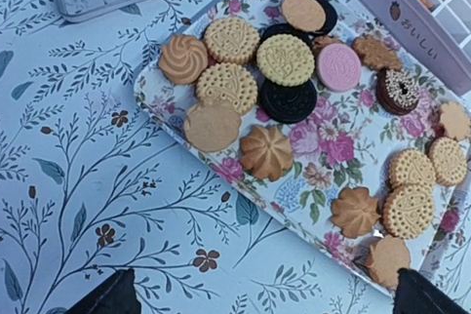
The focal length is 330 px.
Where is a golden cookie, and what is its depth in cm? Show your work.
Position in the image: (225, 81)
Edge pixels: (201, 76), (257, 96)
Apparent size = √((257 − 201)² + (96 − 76)²) = 59 px
True size ≈ 4.7 cm
Distance = focal length × true size ÷ apparent size = 330 × 4.7 ÷ 59 = 26.3 cm
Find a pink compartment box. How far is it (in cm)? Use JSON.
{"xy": [451, 19], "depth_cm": 31.0}
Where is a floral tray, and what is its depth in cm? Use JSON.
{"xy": [344, 144], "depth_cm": 27.4}
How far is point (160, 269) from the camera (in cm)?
21.3
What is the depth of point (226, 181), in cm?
24.7
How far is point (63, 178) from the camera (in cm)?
21.8
